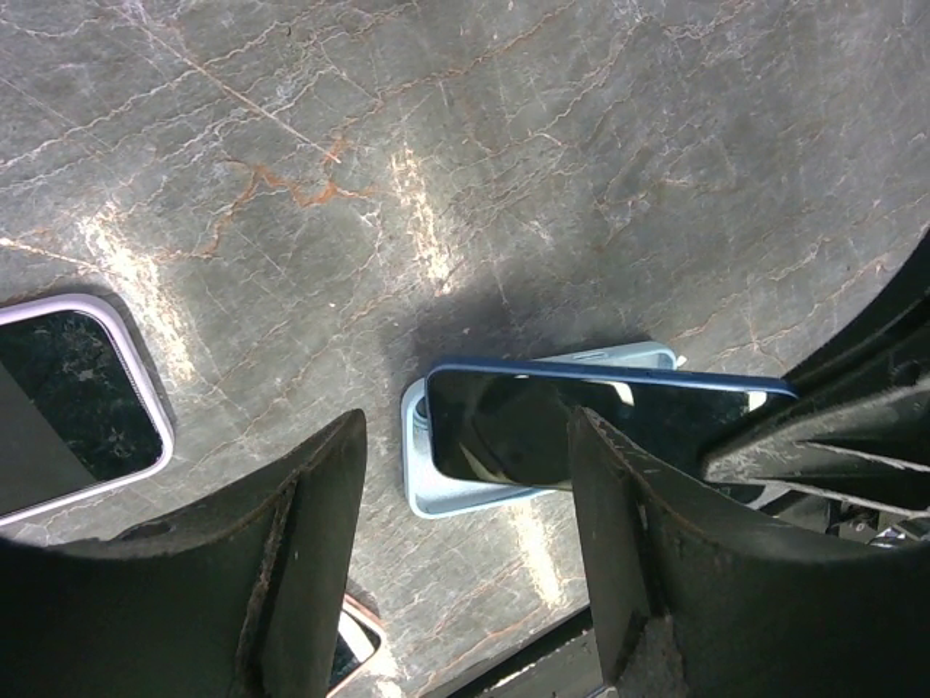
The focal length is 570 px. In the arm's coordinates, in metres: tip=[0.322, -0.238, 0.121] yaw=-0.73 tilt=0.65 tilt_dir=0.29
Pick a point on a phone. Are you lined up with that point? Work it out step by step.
Phone: pixel (85, 429)
Going straight down, the gripper lands at: (375, 315)
Gap right in the picture ≈ -0.113 m
Gap up in the picture ≈ -0.028 m
Picture right, in the arm's axes = (cos(yaw), sin(yaw)) = (cos(-0.73), sin(-0.73)) = (0.745, -0.667)
Picture up, in the arm's axes = (-sin(yaw), cos(yaw)) = (0.667, 0.745)
Move = gap right × picture right + gap up × picture up = -0.113 × (0.745, -0.667) + (-0.028) × (0.667, 0.745) = (-0.103, 0.055) m
Goal = tip + move = (0.322, -0.238) + (-0.103, 0.055) = (0.219, -0.183) m
Length of the move = √((-0.103)² + 0.055²) = 0.117 m
Lined up (within 0.02 m)? 0.117 ≥ 0.02, so no
